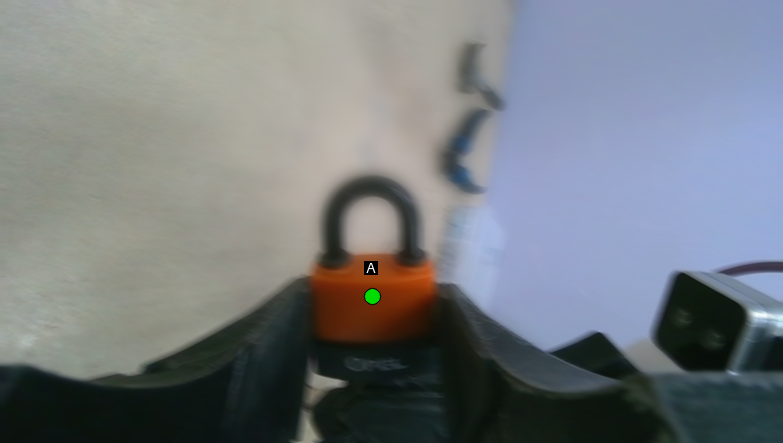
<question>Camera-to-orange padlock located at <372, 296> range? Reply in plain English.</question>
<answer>About 12.8 cm.</answer>
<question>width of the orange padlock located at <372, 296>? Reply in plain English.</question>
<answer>Looks like 4.0 cm.</answer>
